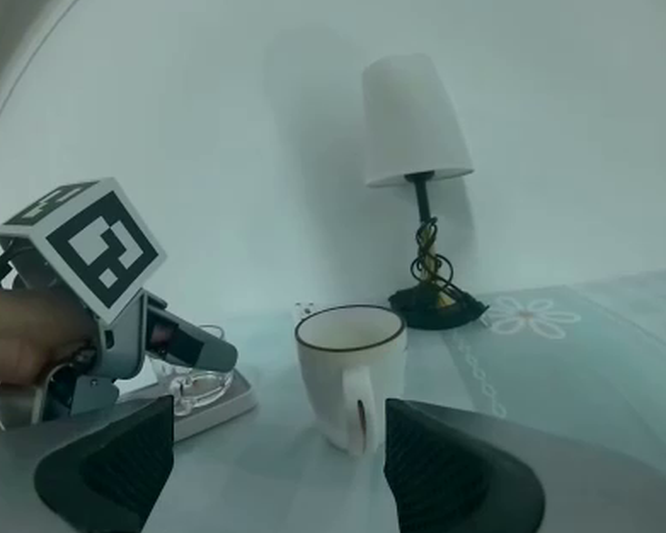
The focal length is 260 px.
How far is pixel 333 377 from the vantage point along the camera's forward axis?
0.482 feet

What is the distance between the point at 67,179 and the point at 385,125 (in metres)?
1.040

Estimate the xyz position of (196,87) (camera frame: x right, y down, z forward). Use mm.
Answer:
(-290, -420, 474)

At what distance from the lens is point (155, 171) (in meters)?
0.529

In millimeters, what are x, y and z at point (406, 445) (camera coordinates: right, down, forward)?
(25, 54, 71)

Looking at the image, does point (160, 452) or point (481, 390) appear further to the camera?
point (481, 390)

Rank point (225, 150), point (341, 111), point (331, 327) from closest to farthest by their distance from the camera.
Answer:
point (331, 327), point (341, 111), point (225, 150)

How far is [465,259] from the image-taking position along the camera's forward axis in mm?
459

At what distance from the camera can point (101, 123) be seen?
1.749ft

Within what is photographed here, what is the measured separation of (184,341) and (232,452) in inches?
3.99

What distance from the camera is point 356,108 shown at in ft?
1.440

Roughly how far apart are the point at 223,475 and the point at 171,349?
104 mm

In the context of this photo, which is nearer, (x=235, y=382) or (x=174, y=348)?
(x=174, y=348)

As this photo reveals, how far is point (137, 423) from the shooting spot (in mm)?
50

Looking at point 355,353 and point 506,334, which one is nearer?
point 355,353

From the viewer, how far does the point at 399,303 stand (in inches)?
15.68

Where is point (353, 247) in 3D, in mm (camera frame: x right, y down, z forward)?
(38, -35, 486)

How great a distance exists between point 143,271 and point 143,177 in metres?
0.602

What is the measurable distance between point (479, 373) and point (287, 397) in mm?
197

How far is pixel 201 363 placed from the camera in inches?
6.66

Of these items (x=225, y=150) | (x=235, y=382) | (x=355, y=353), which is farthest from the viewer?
(x=225, y=150)

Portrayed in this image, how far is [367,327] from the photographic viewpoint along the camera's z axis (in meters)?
0.202

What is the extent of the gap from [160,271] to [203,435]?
0.535 meters
